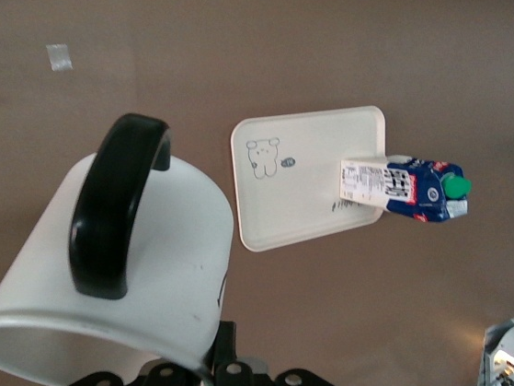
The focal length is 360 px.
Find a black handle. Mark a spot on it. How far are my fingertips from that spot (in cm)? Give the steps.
Where the fingertips would meet: at (210, 342), depth ≈ 16.4 cm
Black handle: at (134, 147), depth ≈ 10.7 cm
Ahead = object depth - fingertip depth = 10.7 - 16.4 = -5.7 cm
Right of the fingertips ≈ -1.9 cm
Down from the fingertips ≈ -8.0 cm
Straight-line distance = √(ahead² + right² + down²) = √((-5.7)² + (-1.9)² + (-8.0)²) = 10.0 cm
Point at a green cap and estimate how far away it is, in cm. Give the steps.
Pixel: (455, 185)
Edges: (456, 175), (456, 198)
Apparent size = 198 - 175 = 23 px
Actual size ≈ 3.1 cm
Distance = focal length × actual size / apparent size = 360 × 3.1 / 23 = 48.5 cm
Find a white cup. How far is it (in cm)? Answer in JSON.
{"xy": [47, 345], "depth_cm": 15.7}
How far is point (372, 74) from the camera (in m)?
0.632
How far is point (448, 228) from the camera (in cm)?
78.7
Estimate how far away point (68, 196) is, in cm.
14.7
